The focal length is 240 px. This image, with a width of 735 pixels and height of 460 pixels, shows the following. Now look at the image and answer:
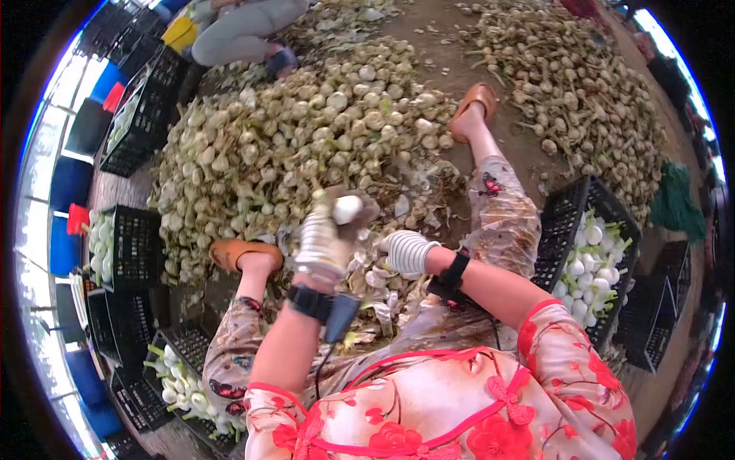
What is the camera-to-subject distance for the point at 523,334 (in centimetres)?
24.7

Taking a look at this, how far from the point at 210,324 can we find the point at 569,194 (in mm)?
1255

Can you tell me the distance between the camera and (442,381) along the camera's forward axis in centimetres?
20.1

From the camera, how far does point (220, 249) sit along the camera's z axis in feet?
1.959

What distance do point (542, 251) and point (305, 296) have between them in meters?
0.606

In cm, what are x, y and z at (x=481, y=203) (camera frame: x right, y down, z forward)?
(23.3, -8.6, 46.4)

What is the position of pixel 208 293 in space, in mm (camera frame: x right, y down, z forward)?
(-592, 181, 683)

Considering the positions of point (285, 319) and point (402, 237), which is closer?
point (285, 319)

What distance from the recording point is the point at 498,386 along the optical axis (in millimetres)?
167

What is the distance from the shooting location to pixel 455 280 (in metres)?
0.349

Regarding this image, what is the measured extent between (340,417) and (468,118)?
0.751 metres

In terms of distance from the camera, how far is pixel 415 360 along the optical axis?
30.3 cm

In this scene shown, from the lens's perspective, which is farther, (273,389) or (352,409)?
(273,389)

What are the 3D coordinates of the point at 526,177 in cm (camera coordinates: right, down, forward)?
(51.4, -22.0, 64.6)

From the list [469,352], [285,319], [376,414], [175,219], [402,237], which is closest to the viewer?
[376,414]

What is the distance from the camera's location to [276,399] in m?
0.228

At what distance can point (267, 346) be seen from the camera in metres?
0.274

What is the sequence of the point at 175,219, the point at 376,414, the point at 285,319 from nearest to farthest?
the point at 376,414 < the point at 285,319 < the point at 175,219

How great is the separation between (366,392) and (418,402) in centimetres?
6.2

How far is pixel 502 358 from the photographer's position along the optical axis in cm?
20.3

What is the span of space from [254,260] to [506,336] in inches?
25.24

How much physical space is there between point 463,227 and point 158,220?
1.049m
